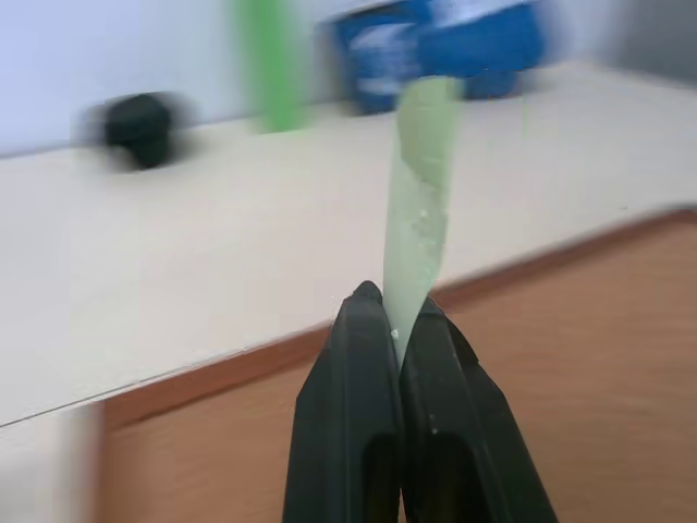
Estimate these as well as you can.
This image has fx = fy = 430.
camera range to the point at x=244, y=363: 20.3 cm
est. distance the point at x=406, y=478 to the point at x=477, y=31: 52.3 cm
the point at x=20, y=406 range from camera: 20.1 cm
